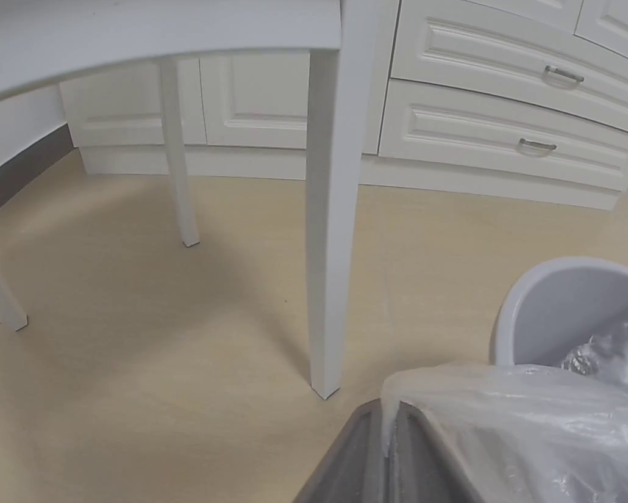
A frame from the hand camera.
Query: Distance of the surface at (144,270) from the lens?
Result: 527 millimeters
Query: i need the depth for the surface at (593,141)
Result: 589 millimeters
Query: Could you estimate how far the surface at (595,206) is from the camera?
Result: 717 millimeters
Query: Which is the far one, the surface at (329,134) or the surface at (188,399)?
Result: the surface at (188,399)
